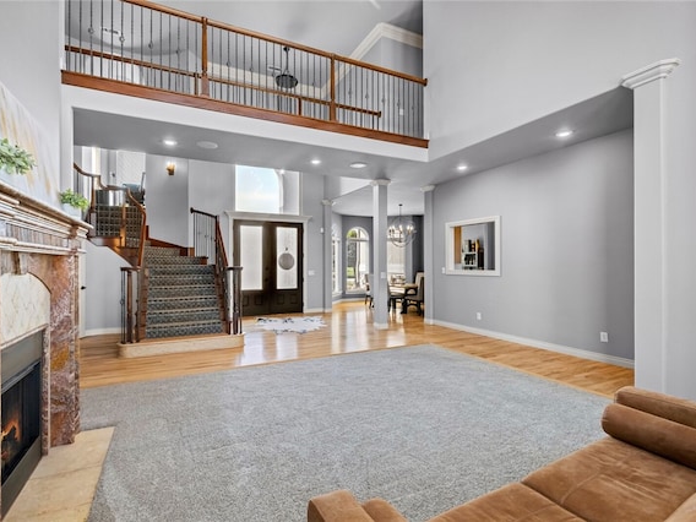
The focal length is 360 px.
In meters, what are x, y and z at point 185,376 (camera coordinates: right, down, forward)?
(-1.75, 1.25, 3.78)

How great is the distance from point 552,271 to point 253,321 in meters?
5.61

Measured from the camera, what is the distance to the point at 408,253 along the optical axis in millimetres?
12643

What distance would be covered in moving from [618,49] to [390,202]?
6886mm

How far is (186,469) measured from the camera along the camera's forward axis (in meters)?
2.05

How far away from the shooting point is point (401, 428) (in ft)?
8.63

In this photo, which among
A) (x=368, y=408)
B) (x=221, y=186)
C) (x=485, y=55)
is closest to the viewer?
(x=368, y=408)

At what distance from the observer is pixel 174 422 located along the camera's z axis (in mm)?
2677

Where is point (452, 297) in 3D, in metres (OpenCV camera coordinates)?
(1.96, 0.68, 6.88)

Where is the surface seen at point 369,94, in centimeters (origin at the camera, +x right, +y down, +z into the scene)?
(41, -332, 720)

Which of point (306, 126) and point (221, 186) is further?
point (221, 186)

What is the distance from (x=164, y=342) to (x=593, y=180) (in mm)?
6056

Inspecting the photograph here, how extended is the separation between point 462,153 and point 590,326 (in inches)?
112

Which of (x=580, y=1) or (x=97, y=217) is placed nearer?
(x=580, y=1)

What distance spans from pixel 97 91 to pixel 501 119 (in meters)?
4.63

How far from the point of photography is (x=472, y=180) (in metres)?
6.48

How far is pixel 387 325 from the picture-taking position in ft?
23.0

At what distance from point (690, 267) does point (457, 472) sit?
2.67 m

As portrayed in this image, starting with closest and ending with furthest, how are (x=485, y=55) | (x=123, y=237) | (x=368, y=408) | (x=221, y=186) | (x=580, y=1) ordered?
(x=368, y=408) < (x=580, y=1) < (x=485, y=55) < (x=123, y=237) < (x=221, y=186)

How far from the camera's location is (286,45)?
4.70 metres

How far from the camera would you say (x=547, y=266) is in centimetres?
526

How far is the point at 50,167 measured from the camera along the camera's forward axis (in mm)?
2569

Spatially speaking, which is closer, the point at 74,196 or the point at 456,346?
the point at 74,196
